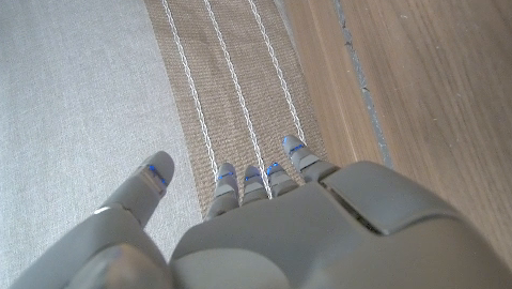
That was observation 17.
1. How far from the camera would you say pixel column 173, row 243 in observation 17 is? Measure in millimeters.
515 millimeters
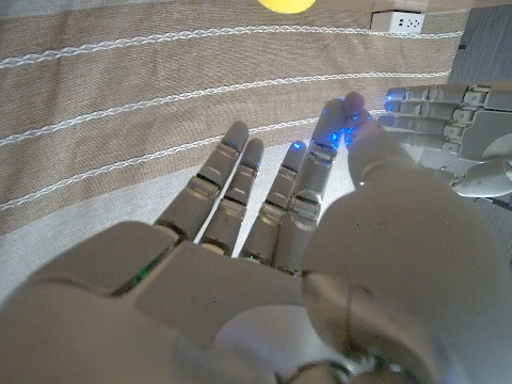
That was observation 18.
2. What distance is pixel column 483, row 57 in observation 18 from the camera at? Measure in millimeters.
1163 millimeters
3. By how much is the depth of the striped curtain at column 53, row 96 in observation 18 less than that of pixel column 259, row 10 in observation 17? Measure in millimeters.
127 millimeters
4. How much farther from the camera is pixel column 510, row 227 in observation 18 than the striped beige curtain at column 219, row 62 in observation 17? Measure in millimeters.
790 millimeters
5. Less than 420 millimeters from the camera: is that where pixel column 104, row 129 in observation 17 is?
no
